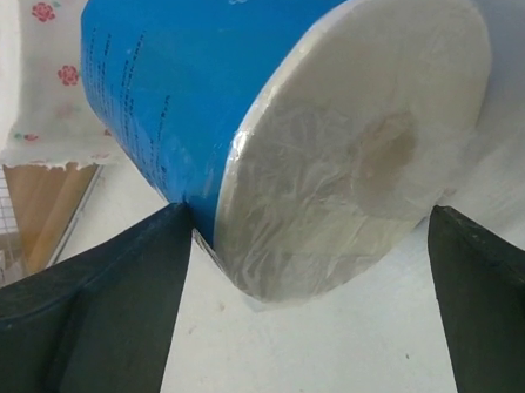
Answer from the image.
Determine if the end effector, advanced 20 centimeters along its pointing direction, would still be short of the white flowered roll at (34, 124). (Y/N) N
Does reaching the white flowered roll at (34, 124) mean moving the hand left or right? Left, as far as I can tell.
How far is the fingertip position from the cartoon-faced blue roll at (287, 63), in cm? roughly 5.1 centimeters
